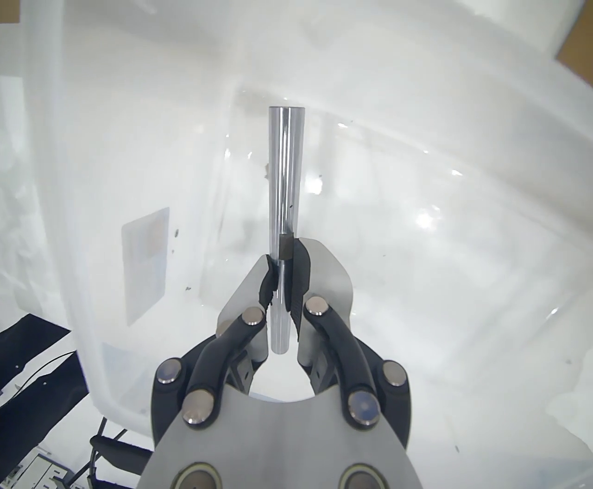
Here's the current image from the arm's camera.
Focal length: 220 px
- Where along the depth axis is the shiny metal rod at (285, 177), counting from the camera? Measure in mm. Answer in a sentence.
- The shiny metal rod at (285, 177) sits 99 mm from the camera.
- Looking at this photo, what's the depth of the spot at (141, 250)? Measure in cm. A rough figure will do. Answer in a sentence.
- In this image, the depth of the spot at (141, 250) is roughly 20 cm.
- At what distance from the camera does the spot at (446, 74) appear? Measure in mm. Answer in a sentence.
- The camera sees the spot at (446, 74) at a depth of 114 mm.
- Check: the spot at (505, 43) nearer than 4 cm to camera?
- no
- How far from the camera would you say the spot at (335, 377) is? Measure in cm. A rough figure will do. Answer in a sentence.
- The z-distance from the camera to the spot at (335, 377) is 7 cm.
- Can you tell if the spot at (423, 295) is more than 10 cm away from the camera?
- yes
